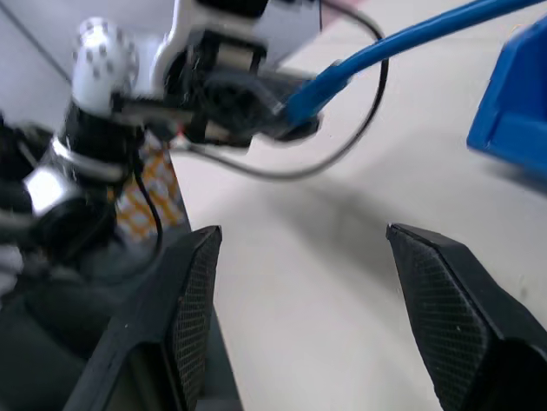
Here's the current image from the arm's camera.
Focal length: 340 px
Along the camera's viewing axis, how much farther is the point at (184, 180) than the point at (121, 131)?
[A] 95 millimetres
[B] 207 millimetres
[B] 207 millimetres
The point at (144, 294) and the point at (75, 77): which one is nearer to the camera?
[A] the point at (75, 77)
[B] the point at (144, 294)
[B] the point at (144, 294)
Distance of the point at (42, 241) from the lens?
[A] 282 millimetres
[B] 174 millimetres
[A] 282 millimetres
